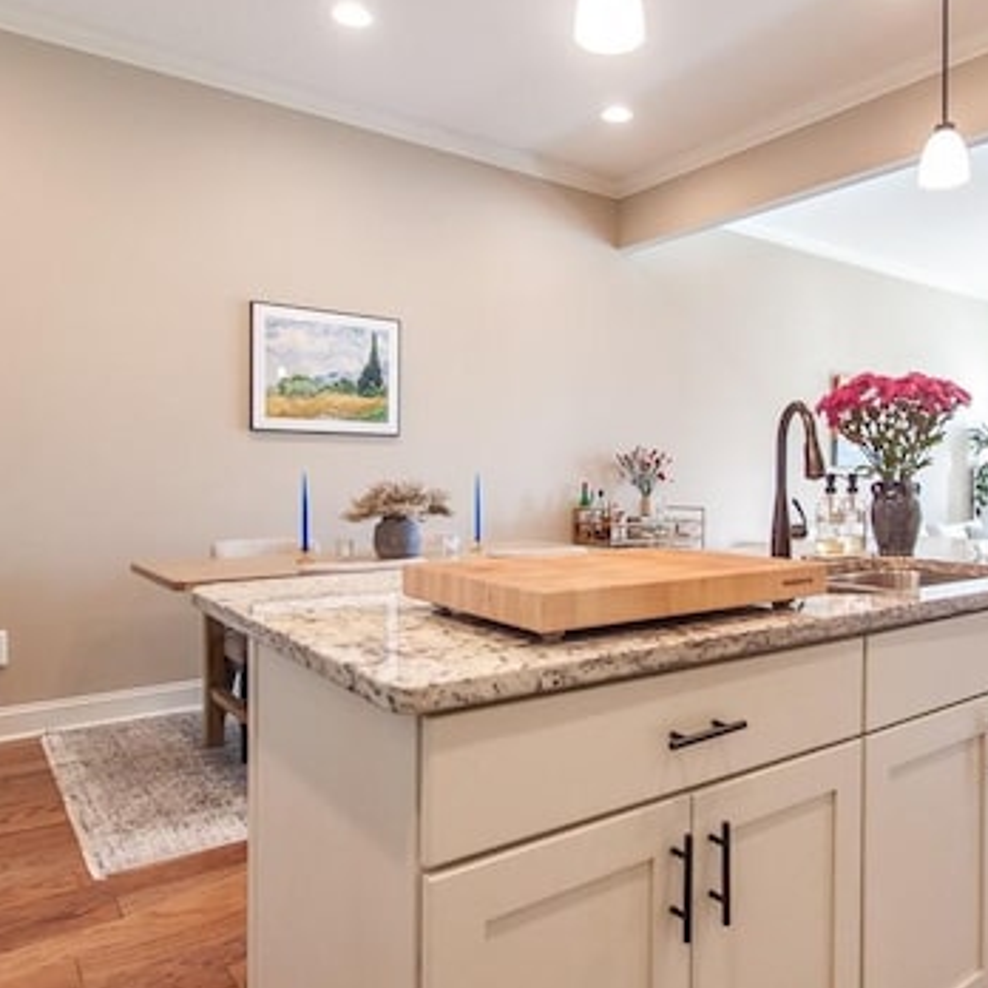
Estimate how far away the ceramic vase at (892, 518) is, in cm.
200.8
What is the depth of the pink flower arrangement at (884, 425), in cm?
191.2
